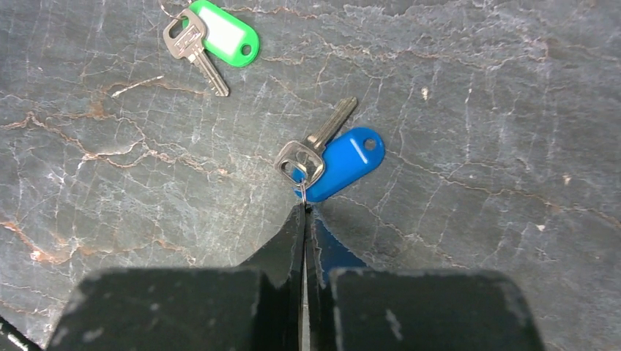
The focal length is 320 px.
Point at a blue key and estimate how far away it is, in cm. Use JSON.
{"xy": [352, 156], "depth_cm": 15.0}
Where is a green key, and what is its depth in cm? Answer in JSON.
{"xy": [231, 39], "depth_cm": 16.5}
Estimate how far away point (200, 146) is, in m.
0.170
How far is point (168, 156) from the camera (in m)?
0.173
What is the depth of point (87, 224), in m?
0.179
